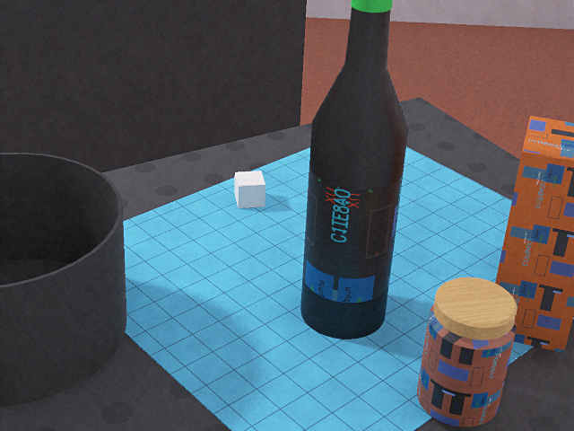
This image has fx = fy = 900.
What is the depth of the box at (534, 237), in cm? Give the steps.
True size: about 19.7 cm
Endpoints: (534, 117), (534, 346)
Size in the image = 346 - 117 = 229 px
Depth = focal length * true size / size in the image = 900 * 19.7 / 229 = 77.4 cm
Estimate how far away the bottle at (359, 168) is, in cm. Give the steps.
True size: about 7.3 cm
Endpoints: (310, 162), (402, 174)
Size in the image = sqrt((402 - 310)^2 + (174 - 162)^2) = 93 px
Depth = focal length * true size / size in the image = 900 * 7.3 / 93 = 70.6 cm
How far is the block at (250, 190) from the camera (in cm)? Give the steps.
True size: about 3.7 cm
Endpoints: (250, 171), (250, 206)
Size in the image = 206 - 171 = 35 px
Depth = focal length * true size / size in the image = 900 * 3.7 / 35 = 95.1 cm
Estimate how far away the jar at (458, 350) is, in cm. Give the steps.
True size: about 6.2 cm
Endpoints: (424, 345), (508, 359)
Size in the image = sqrt((508 - 424)^2 + (359 - 345)^2) = 85 px
Depth = focal length * true size / size in the image = 900 * 6.2 / 85 = 65.6 cm
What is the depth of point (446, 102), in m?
3.312
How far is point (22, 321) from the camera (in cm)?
65.7
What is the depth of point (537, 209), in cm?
71.3
